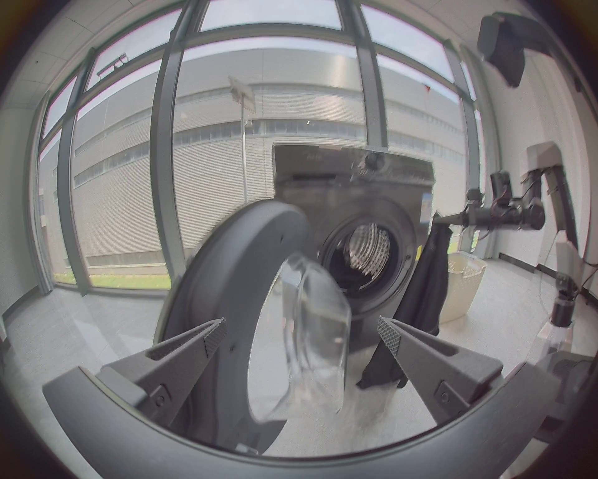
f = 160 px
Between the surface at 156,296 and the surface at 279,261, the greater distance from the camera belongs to the surface at 156,296.
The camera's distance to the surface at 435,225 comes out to 0.325 m.
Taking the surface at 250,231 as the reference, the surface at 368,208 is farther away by 0.329 m.
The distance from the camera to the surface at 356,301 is 0.569 m.
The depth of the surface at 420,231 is 0.528 m.
